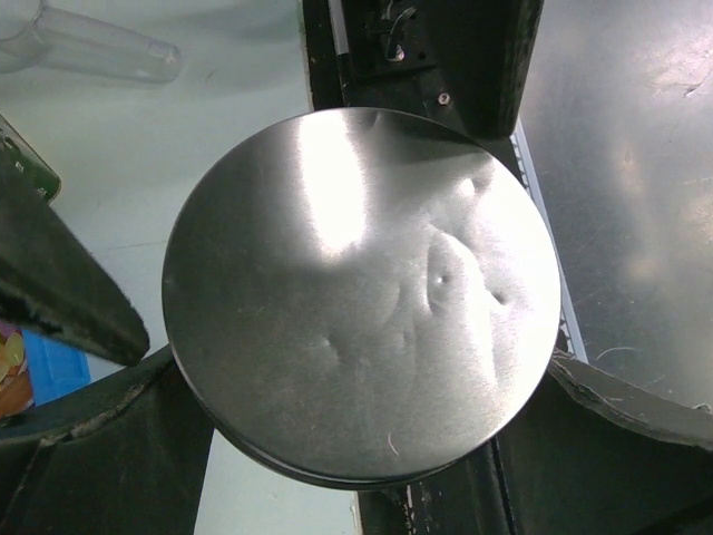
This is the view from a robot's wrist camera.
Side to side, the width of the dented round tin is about eight centimetres.
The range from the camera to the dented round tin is nine centimetres.
